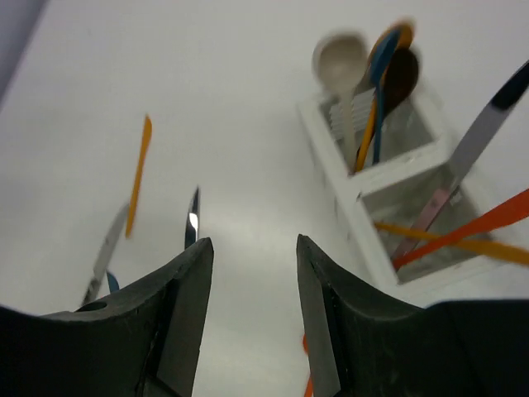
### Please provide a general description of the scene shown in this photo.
A white container with separate compartments stands on a pale surface and holds several utensils of various colours. Other slim utensils lie loose on the surface to the left. The dark fingers of a gripper are visible along the lower edge of the view.

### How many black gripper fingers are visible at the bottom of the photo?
Two black gripper fingers are visible.

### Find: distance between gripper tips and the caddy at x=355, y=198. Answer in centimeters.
13.6 cm.

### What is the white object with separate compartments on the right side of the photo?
It is a utensil caddy.

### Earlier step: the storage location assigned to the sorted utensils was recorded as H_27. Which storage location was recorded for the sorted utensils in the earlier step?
The recorded storage location was H_27.

